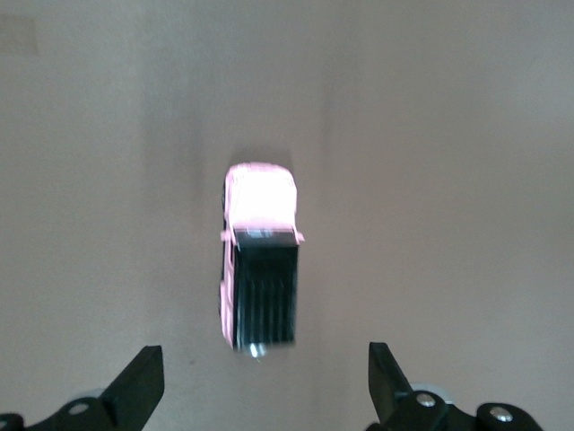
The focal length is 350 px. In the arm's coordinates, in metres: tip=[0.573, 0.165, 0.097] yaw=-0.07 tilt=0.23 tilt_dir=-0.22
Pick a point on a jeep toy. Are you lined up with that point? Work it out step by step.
Jeep toy: pixel (258, 269)
Where the gripper would land: (255, 314)
Gap right in the picture: about 0.003 m
Gap up in the picture: about 0.027 m
Picture right, in the arm's axes = (cos(yaw), sin(yaw)) = (cos(-0.07), sin(-0.07)) = (0.998, -0.070)
Picture up, in the arm's axes = (-sin(yaw), cos(yaw)) = (0.070, 0.998)
Move = gap right * picture right + gap up * picture up = 0.003 * (0.998, -0.070) + 0.027 * (0.070, 0.998) = (0.005, 0.027) m
Goal = tip + move = (0.573, 0.165) + (0.005, 0.027) = (0.578, 0.192) m
Length of the move = sqrt(0.005^2 + 0.027^2) = 0.027 m
Lined up (within 0.02 m)? 0.027 >= 0.02, so no
